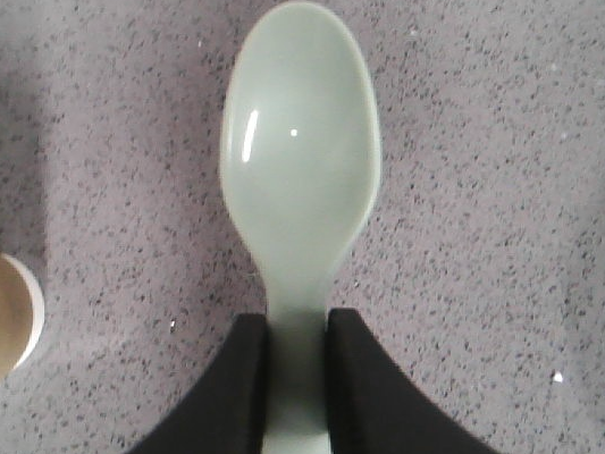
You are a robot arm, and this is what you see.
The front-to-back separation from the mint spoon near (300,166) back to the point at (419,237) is 13.4 centimeters.
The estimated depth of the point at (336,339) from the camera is 10.3 centimeters.
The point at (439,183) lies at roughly 26.5 centimeters from the camera.
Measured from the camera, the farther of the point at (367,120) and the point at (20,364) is the point at (20,364).
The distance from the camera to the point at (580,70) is 27.1 centimeters.
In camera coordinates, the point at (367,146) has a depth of 13.2 centimeters.
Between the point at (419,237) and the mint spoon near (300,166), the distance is 14.6 centimeters.
